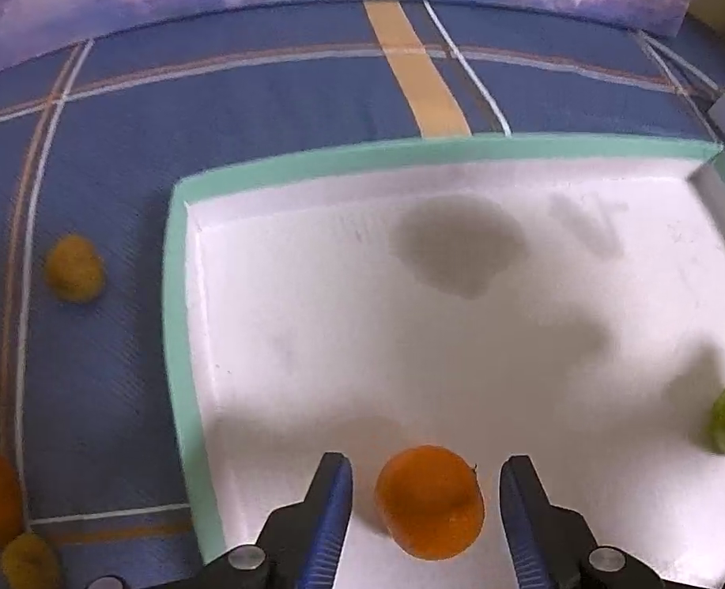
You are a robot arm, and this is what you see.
Determine whether the surface at 236,346 is positioned at a distance of less than 43 cm from the camera. (yes/no) Answer: Yes.
How much more distant than the surface at 621,400 is the surface at 192,4 (cm)? Number only. Answer: 9.3
Estimate depth: the surface at 205,45. Measure in cm. Number only. Answer: 26.0
